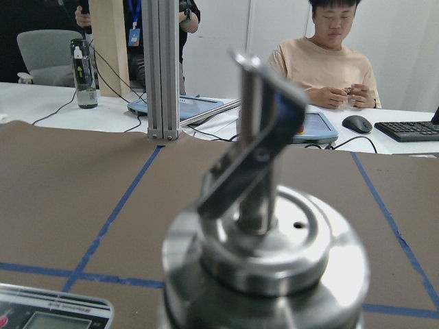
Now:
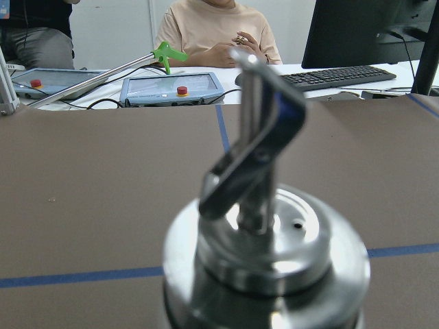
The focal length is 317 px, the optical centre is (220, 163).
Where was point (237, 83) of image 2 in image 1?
[345, 125]
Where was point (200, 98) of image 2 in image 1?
[315, 137]
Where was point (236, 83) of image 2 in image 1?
[344, 125]
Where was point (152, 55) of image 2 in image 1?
hidden
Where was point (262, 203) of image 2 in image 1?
moved
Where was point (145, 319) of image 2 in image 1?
out of view
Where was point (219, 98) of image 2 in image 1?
[333, 139]
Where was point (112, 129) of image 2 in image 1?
hidden
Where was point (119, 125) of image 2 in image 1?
hidden
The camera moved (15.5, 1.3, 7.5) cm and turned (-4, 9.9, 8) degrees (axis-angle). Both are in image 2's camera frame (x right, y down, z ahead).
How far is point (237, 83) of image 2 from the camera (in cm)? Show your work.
In image 1: (345, 125)
Lens distortion: small
With the camera's turn undone = (345, 125) rotated by (4, -9.9, -8) degrees = (279, 92)
Shift in x = 279 - 237 = 42 px
Pixels from centre = 279 - 220 = 59 px
Depth = (focal length * move right - pixels from centre * move ahead) / shift = (317 * 15.5 - 59 * 7.5) / 42 = (4913.5 - 442.5) / 42 = 4471 / 42 = 106.5 cm
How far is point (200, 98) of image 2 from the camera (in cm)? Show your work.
In image 1: (315, 137)
Lens distortion: small
With the camera's turn undone = (315, 137) rotated by (4, -9.9, -8) degrees = (253, 107)
Shift in x = 253 - 200 = 53 px
Pixels from centre = 253 - 220 = 33 px
Depth = (focal length * move right - pixels from centre * move ahead) / shift = (317 * 15.5 - 33 * 7.5) / 53 = (4913.5 - 247.5) / 53 = 4666 / 53 = 88.0 cm
